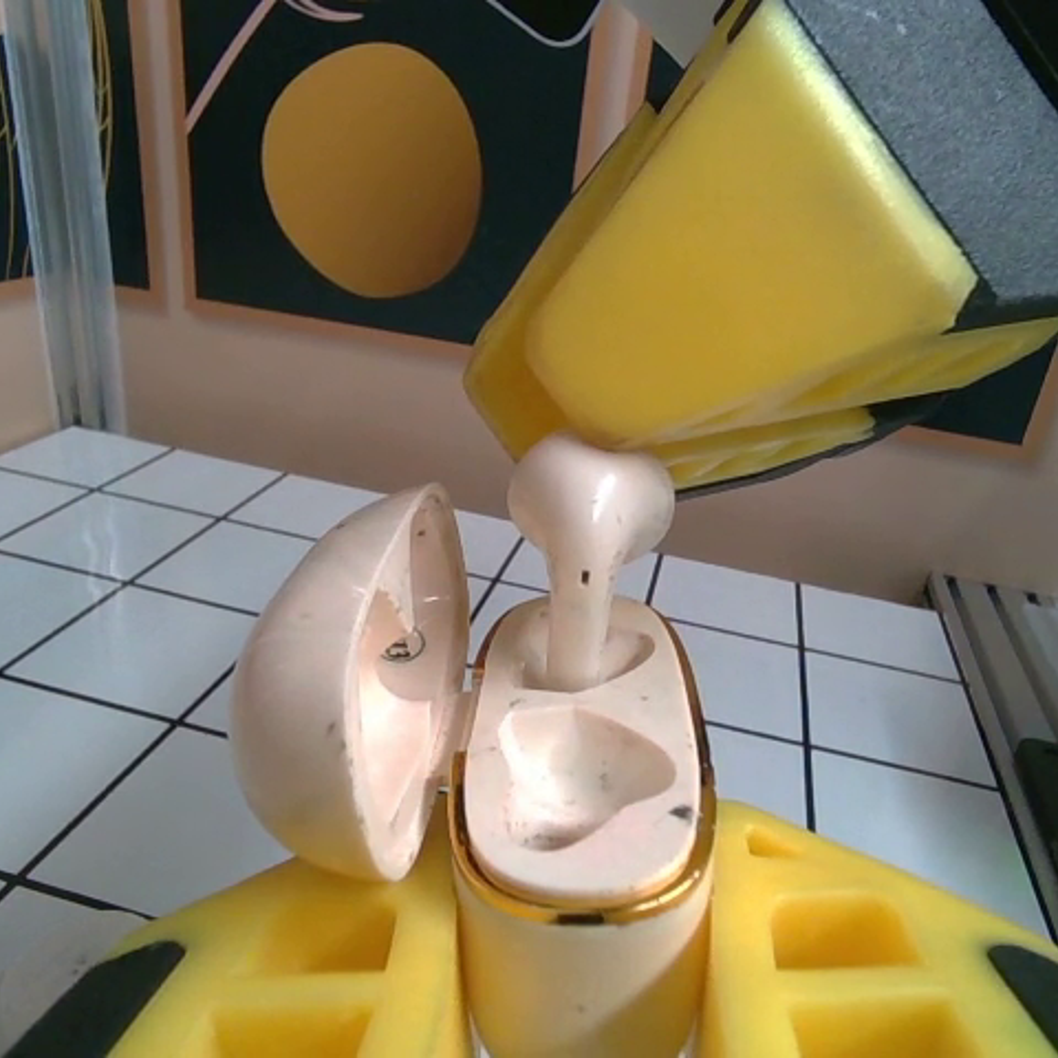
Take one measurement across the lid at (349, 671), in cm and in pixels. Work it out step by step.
Physical size ≈ 3.1 cm
Endpoints: (339, 872), (358, 511)
Apparent size = √((358 − 339)² + (872 − 511)²) = 361 px
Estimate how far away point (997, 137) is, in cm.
8.6
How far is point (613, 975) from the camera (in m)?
0.064
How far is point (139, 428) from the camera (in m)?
0.785
